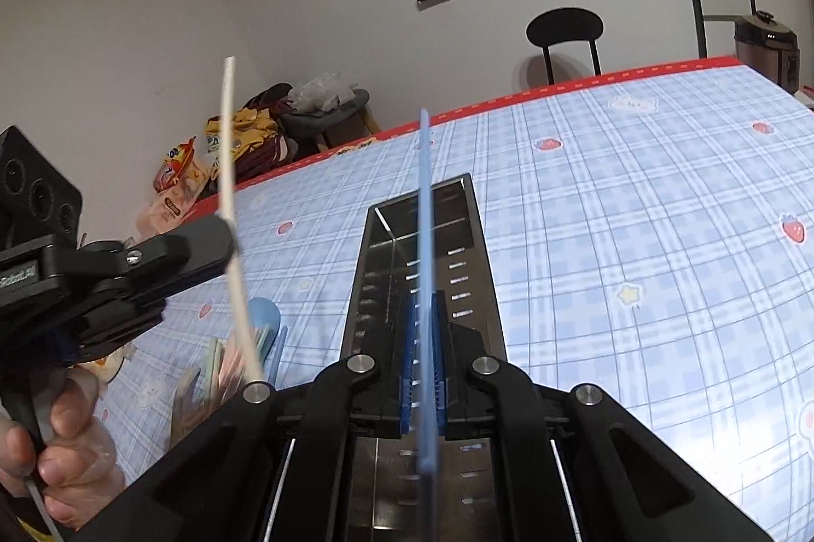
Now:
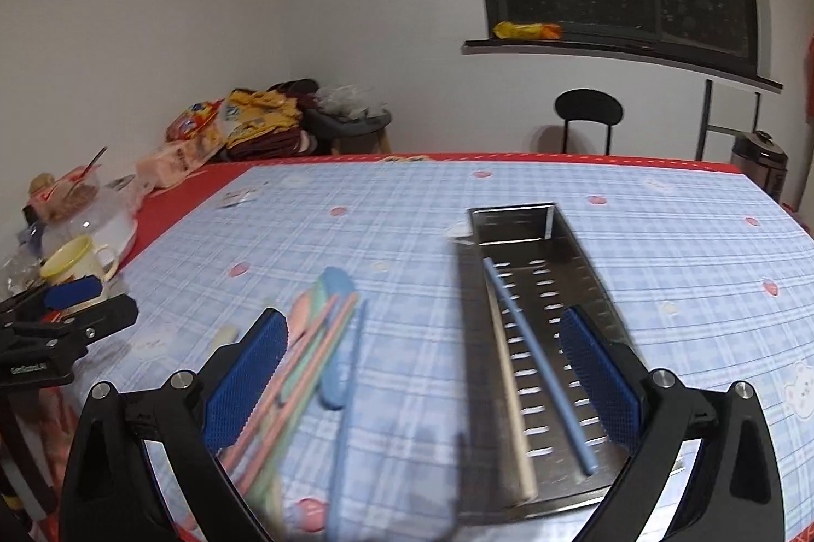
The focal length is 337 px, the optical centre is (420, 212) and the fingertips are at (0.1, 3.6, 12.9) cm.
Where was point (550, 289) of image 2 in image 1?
[461, 289]
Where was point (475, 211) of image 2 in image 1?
[373, 207]
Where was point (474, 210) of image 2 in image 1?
[376, 206]
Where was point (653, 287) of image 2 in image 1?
[607, 263]
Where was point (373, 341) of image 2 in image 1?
[286, 370]
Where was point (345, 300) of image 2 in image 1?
[262, 333]
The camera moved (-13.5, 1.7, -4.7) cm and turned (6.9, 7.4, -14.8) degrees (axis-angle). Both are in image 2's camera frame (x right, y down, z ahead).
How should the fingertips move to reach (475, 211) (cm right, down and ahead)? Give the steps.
Match in image 1: (373, 207)
Lens distortion: small
Without the rotation = (373, 207) rotated by (-6.9, -7.4, 14.8) degrees = (325, 230)
Parallax in x = 325 - 475 = -150 px
Pixels from centre = 325 - 420 = -95 px
Depth = (focal length * move right - pixels from centre * move ahead) / parallax = (337 * (-13.5) - (-95) * (-4.7)) / (-150) = (-4549.5 - 446.5) / (-150) = -4996 / (-150) = 33.3 cm
Right of the camera = (x - centre x) * depth / focal length = (475 - 420) * 33.3 / 337 = 5.4 cm
Down from the camera = (y - centre y) * depth / focal length = (211 - 212) * 33.3 / 337 = -0.1 cm
From the fingertips = (right, down, depth) - fingertips = (5.4, -0.1, 33.3) - (0.1, 3.6, 12.9) = (5.3, -3.7, 20.4) cm
Would the fingertips close on that exact spot? no
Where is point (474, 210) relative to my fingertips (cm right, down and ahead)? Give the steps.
Match in image 1: (376, 206)
Lens distortion: small
Without the rotation = (376, 206) rotated by (-6.9, -7.4, 14.8) degrees = (329, 230)
Parallax in x = 329 - 474 = -145 px
Pixels from centre = 329 - 420 = -91 px
Depth = (focal length * move right - pixels from centre * move ahead) / parallax = (337 * (-13.5) - (-91) * (-4.7)) / (-145) = (-4549.5 - 427.7) / (-145) = -4977.2 / (-145) = 34.3 cm
Right of the camera = (x - centre x) * depth / focal length = (474 - 420) * 34.3 / 337 = 5.5 cm
Down from the camera = (y - centre y) * depth / focal length = (210 - 212) * 34.3 / 337 = -0.2 cm
From the fingertips = (right, down, depth) - fingertips = (5.5, -0.2, 34.3) - (0.1, 3.6, 12.9) = (5.4, -3.8, 21.4) cm
Would the fingertips close on that exact spot? no
